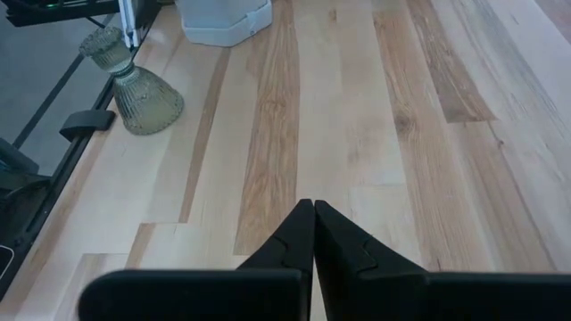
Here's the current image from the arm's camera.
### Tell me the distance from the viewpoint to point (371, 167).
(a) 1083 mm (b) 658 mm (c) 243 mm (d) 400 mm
c

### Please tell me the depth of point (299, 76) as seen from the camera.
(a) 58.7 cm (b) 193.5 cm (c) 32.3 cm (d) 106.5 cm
c

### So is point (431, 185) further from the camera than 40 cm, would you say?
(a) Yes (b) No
b

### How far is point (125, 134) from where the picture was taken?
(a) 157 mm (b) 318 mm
b

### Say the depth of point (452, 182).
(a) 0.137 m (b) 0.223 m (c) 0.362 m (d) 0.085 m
b

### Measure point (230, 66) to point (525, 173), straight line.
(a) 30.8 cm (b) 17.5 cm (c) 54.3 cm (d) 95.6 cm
a

